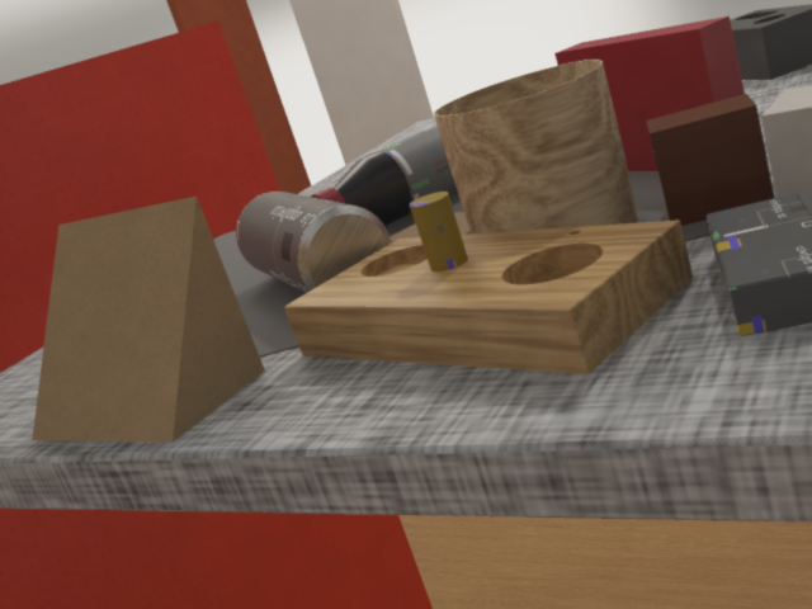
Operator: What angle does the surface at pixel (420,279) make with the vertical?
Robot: 90°
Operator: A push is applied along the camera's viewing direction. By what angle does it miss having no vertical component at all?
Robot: 18°
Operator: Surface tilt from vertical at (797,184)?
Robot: 0°
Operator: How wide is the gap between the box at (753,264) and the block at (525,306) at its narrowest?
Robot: 1.1 cm
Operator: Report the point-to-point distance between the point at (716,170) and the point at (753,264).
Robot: 12.0 cm
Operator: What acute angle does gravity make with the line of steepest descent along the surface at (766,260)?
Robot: 90°
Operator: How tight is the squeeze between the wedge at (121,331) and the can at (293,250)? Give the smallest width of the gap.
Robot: 5.4 cm
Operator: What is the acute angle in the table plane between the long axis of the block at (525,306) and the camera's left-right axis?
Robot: 42°
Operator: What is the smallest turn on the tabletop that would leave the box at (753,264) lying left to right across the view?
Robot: 78°
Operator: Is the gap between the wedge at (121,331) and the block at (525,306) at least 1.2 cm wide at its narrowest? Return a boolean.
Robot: true
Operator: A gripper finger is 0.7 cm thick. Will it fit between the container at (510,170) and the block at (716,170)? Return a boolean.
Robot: true
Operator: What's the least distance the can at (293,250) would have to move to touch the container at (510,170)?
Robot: 4.2 cm
